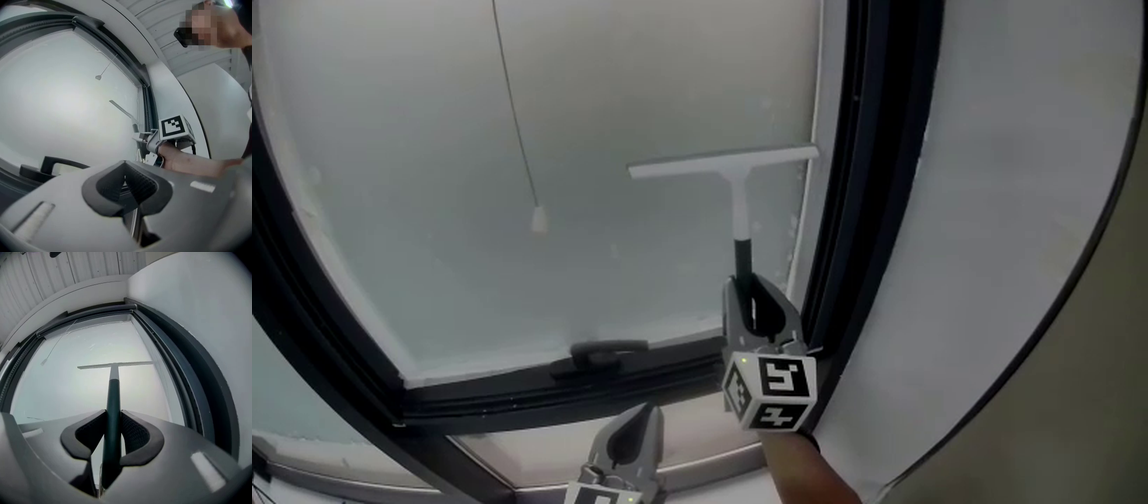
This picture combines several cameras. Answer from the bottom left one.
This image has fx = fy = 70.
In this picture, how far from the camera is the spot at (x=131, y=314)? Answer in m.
approximately 0.389 m
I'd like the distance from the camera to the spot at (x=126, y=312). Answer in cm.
approximately 37.4 cm
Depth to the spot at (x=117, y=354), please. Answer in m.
approximately 0.275 m
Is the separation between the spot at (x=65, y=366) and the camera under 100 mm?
no
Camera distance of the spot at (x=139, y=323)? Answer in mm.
approximately 320 mm
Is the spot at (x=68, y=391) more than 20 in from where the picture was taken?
no
